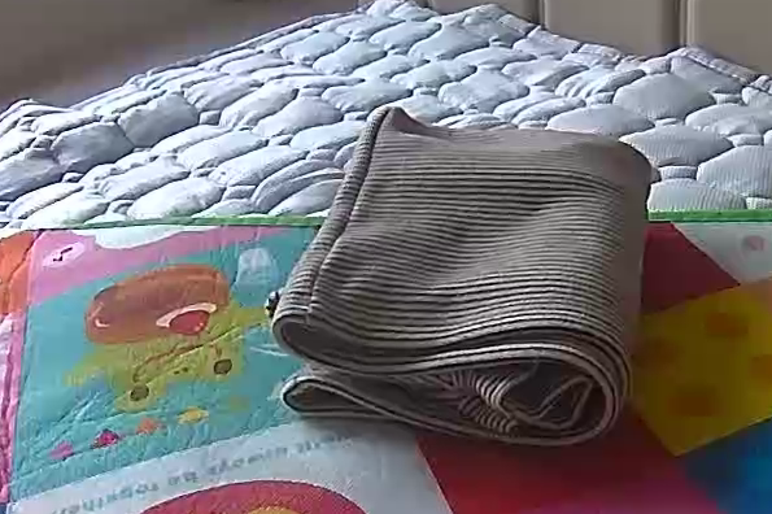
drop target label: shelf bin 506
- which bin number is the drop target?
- bin 506
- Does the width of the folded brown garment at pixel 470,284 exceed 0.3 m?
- no
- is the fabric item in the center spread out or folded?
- folded up
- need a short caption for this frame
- Fabric bundle on a colorful play mat
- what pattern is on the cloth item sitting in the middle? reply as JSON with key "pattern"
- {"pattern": "stripes"}
